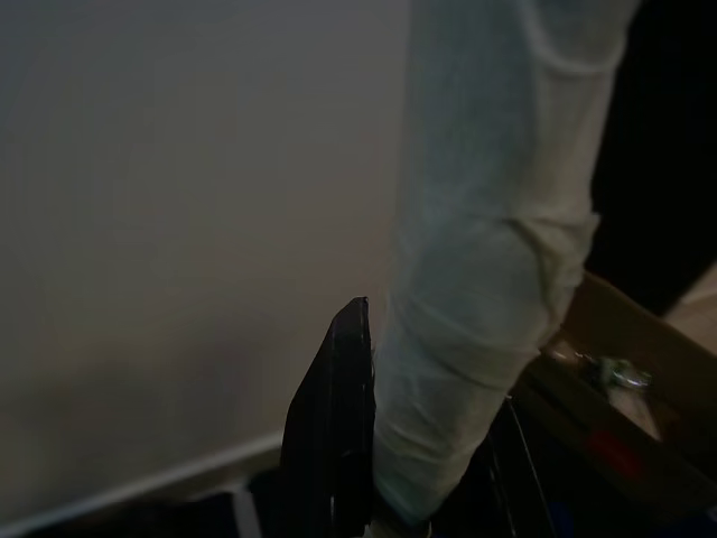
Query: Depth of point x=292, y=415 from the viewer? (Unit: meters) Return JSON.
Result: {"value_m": 0.081}
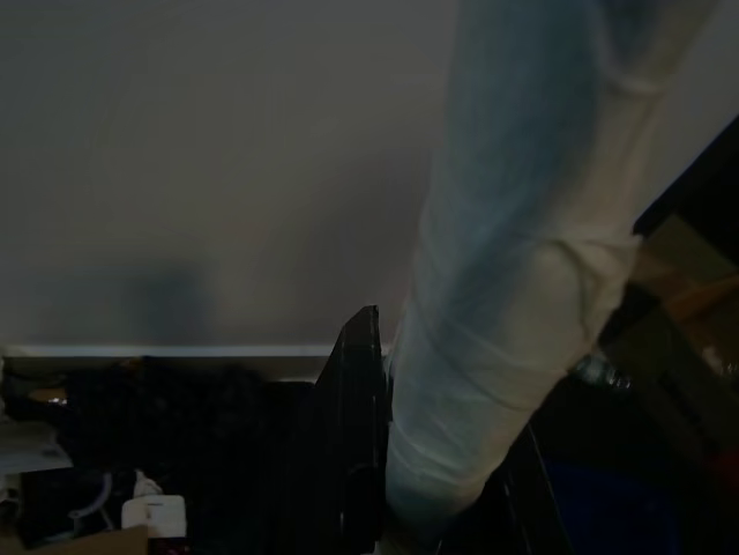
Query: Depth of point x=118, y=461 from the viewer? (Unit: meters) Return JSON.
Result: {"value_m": 0.554}
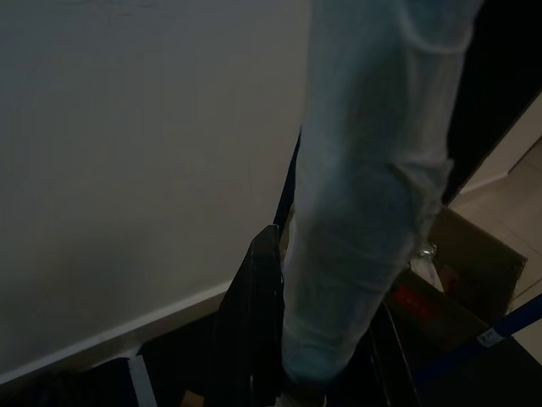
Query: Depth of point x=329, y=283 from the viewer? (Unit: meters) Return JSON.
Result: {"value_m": 0.062}
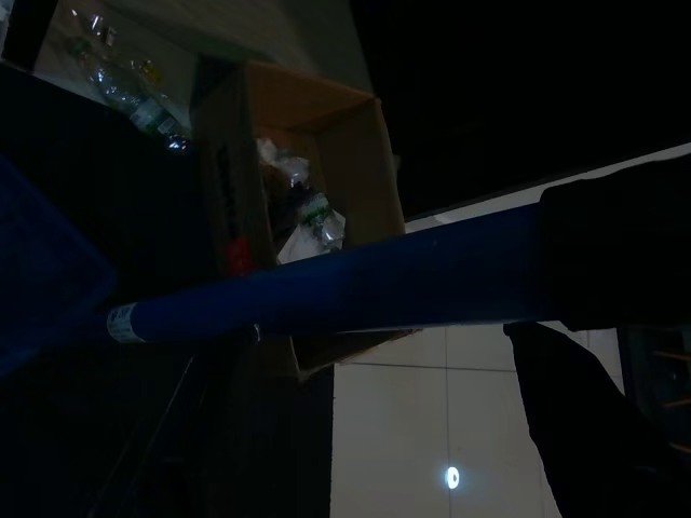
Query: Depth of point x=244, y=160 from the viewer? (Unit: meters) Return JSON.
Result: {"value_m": 0.522}
